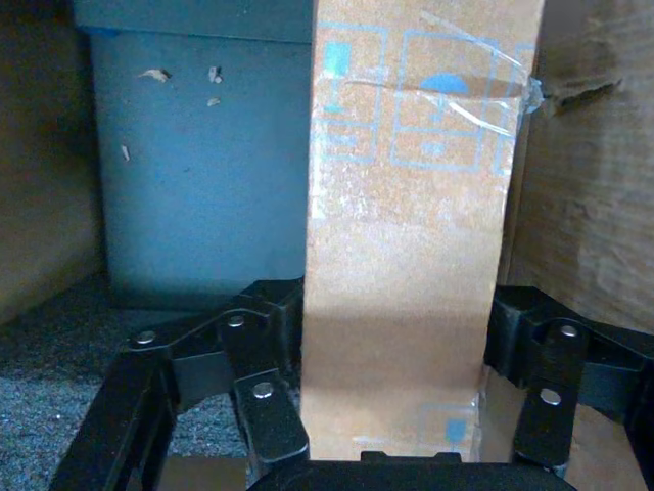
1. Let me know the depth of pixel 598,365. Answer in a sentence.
Seen from the camera, pixel 598,365 lies at a depth of 0.099 metres.
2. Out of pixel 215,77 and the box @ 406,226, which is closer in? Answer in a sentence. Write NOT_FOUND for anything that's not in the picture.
The nearer to the camera, of pixel 215,77 and the box @ 406,226, is the box @ 406,226.
